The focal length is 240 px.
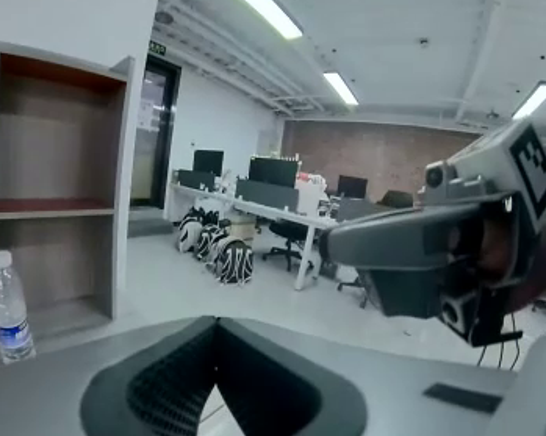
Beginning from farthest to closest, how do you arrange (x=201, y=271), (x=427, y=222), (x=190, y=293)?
1. (x=201, y=271)
2. (x=190, y=293)
3. (x=427, y=222)

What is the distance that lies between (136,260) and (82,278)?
2032mm

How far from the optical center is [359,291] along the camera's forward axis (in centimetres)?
266.6

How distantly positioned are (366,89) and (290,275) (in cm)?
340.1

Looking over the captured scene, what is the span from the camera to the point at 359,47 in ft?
8.458

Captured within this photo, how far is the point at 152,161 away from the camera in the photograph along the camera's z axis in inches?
125.27

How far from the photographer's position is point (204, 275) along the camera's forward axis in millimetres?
2294

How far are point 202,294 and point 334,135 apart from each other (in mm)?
4383

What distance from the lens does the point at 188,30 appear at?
2398 mm

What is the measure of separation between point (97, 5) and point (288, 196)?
2225 mm

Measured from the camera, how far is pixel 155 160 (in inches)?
126.59

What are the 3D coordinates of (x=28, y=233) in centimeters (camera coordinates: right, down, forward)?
(-52.3, 4.3, 34.0)

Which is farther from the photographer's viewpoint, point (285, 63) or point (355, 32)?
point (285, 63)

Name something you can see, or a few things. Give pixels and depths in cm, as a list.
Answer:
- bottle (8, 308): 20.4 cm

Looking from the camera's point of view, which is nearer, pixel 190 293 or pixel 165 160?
pixel 190 293

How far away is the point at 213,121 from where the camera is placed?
3813mm

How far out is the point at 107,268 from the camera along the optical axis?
44.1 cm

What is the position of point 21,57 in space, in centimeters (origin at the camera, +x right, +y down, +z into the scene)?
(-37.9, -26.1, 18.6)
